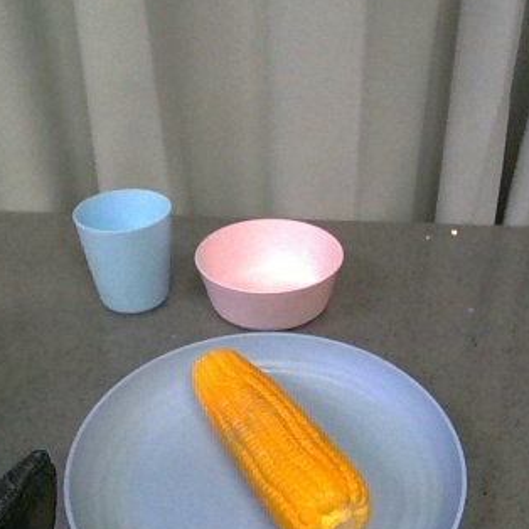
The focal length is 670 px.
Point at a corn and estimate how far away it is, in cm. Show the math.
Location: (305, 484)
Endpoints: (246, 476), (310, 420)
Size in the image = sqrt((310 - 246)**2 + (476 - 420)**2) = 85 px
Real size ~ 4.7 cm
Depth = focal length * real size / size in the image = 670 * 4.7 / 85 = 37.0 cm
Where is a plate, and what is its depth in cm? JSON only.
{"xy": [167, 519], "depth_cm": 37.6}
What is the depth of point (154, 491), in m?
0.392
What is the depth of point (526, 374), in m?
0.492
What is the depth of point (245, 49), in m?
0.635
